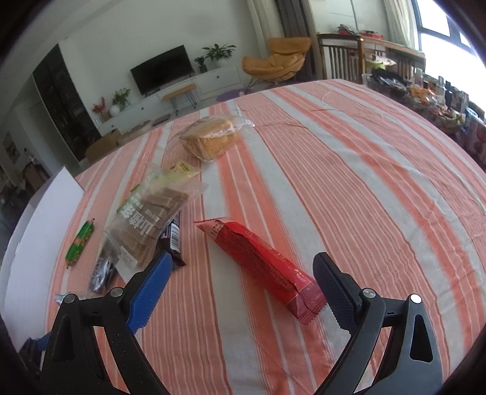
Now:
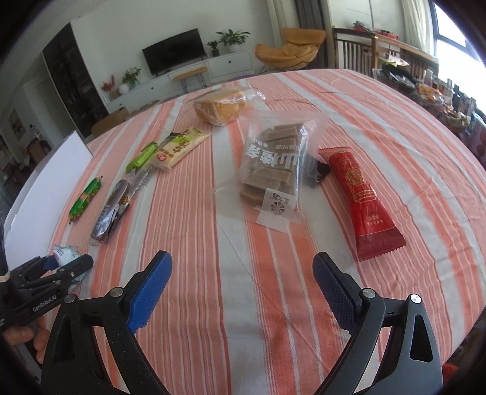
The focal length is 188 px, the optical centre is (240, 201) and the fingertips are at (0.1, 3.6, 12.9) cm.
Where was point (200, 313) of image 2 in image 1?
[204, 368]
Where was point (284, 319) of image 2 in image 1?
[284, 374]
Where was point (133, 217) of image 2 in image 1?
[128, 270]
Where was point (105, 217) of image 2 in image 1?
[100, 271]
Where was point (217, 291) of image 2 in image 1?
[218, 349]
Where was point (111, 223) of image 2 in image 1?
[107, 276]
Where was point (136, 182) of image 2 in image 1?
[127, 229]
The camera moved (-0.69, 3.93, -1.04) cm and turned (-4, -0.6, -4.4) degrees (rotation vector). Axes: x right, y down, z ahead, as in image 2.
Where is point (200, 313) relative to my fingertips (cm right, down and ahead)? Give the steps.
Match in image 1: (204, 368)
Lens distortion: too large to triangulate
Estimated depth ~ 12.3 cm
Right of the camera ~ -3.1 cm
Down from the camera ~ 8.6 cm
Offset = (right, down, depth) - fingertips = (-3.1, 8.6, 12.3) - (0.1, 3.6, 12.9) = (-3.2, 5.0, -0.6) cm
Would closing now pinch that exact spot? no
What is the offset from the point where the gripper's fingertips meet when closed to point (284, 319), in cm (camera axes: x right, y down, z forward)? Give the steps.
Match in image 1: (284, 374)
Lens distortion: too large to triangulate
Estimated depth ~ 10.9 cm
Right of the camera ~ 3.1 cm
Down from the camera ~ 8.2 cm
Offset = (right, down, depth) - fingertips = (3.1, 8.2, 10.9) - (0.1, 3.6, 12.9) = (3.0, 4.6, -2.0) cm
Would closing now pinch that exact spot? no
